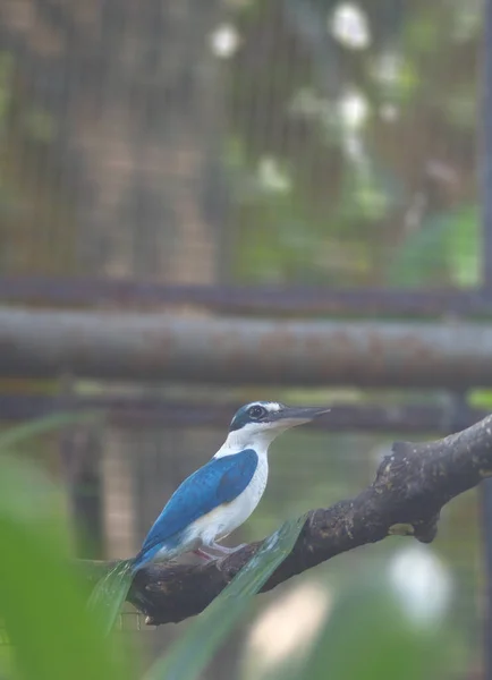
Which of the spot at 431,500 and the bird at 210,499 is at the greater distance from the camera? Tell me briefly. The bird at 210,499 is farther.
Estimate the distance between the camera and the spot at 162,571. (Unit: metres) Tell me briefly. 1.14m, roughly.
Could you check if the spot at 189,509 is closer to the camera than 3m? Yes
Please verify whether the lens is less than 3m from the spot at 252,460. Yes
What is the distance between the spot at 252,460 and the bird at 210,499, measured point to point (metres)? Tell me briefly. Roughly 0.04m.
